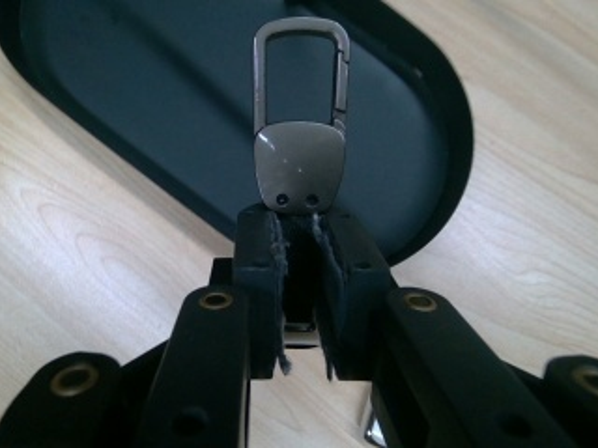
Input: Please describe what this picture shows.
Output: The picture shows a black gripper with a grey metal clip between its jaws, in front of a dark, rounded tray on a light wood-grain surface.
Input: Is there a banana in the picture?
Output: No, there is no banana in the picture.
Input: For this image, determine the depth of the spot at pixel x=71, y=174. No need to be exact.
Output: 9 inches
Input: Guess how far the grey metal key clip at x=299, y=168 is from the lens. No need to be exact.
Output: 4 inches
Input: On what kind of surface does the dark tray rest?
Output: The dark tray rests on a light surface with a wood-grain pattern.
